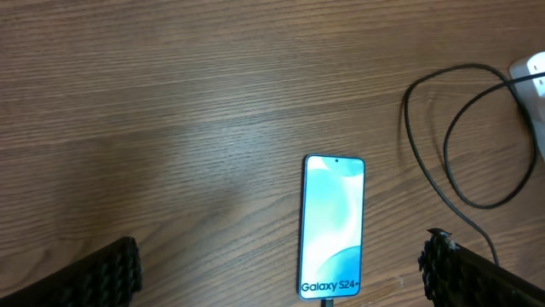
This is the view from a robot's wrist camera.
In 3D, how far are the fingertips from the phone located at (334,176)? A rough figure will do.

about 23cm

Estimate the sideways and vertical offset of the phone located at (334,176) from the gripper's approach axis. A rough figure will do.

right 7cm, down 9cm

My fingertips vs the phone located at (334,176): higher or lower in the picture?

lower

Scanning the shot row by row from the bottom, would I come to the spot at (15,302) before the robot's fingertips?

yes

